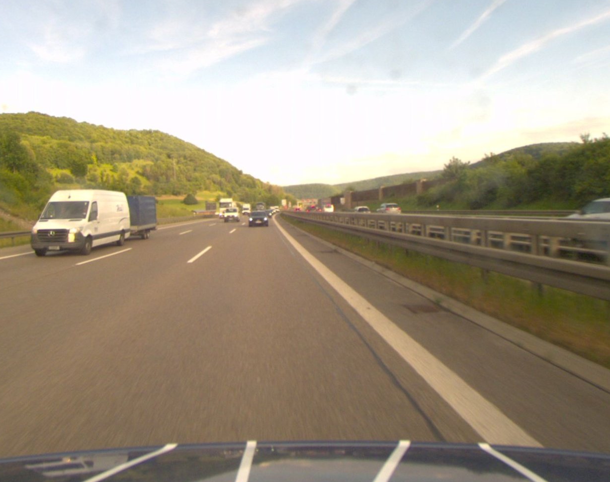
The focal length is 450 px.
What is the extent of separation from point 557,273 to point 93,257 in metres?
14.8

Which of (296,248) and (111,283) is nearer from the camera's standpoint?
(111,283)

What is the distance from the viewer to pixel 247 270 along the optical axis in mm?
12171

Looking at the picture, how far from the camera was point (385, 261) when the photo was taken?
11.0 meters

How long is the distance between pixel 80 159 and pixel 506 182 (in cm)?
5386

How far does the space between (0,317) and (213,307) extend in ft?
11.6

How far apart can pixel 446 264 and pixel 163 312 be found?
486 centimetres

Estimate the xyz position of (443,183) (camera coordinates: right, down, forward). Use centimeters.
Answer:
(2143, -946, 7547)

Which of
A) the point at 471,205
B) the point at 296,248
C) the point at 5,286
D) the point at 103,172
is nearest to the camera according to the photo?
the point at 5,286

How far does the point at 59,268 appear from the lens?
523 inches

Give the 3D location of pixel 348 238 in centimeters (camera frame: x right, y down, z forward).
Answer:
(144, -14, 1686)

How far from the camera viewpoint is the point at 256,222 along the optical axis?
40.0m

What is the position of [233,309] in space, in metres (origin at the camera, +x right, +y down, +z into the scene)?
(-1.24, 1.13, 7.51)

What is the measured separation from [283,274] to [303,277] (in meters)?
0.71

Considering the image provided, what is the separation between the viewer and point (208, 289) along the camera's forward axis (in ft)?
30.7

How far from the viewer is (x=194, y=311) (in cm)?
740

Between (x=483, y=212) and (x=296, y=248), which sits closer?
(x=296, y=248)

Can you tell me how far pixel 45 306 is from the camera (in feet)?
25.7

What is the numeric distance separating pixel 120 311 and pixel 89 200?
11.3 m

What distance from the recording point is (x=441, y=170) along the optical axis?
7870 centimetres

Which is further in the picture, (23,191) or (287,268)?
(23,191)

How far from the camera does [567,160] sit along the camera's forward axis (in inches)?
1570

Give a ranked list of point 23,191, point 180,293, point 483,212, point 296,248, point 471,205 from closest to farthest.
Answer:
point 180,293
point 296,248
point 23,191
point 483,212
point 471,205
